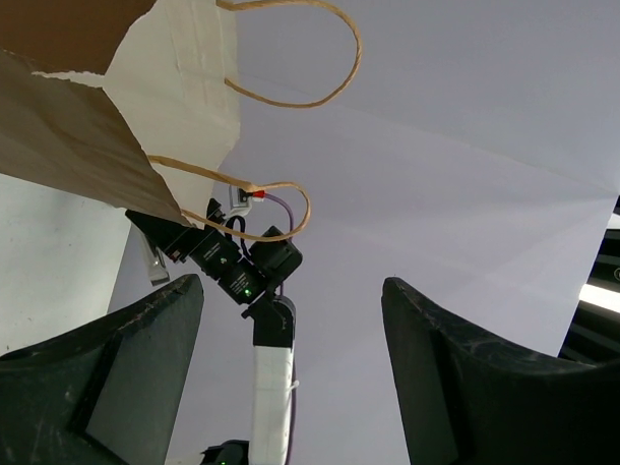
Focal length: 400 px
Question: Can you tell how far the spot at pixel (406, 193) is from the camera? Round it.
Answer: 34 in

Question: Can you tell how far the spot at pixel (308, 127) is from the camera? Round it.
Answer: 33 in

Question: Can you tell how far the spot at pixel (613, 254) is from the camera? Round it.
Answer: 91 in

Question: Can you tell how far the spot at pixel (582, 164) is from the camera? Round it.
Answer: 31 in

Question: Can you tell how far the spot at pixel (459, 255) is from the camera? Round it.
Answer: 34 in

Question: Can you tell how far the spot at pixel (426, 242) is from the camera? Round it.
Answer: 34 in

